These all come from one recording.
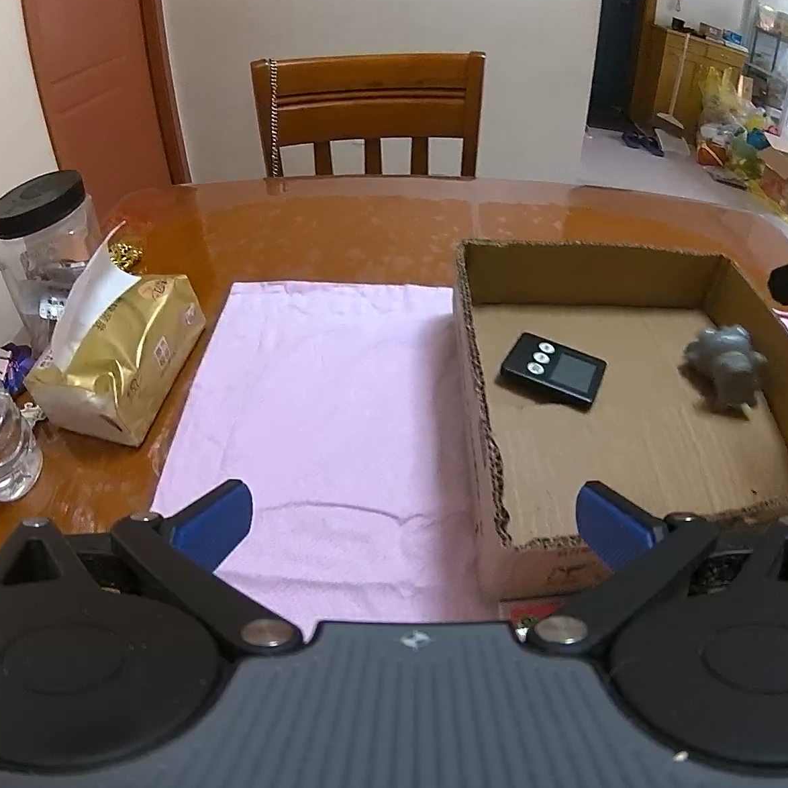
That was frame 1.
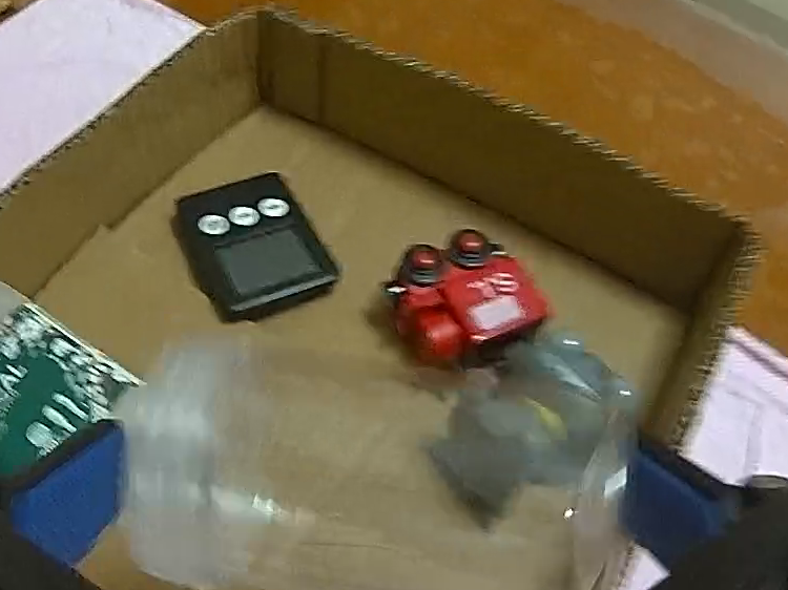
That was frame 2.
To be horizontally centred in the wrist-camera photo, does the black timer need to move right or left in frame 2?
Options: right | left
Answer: right
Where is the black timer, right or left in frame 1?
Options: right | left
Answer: right
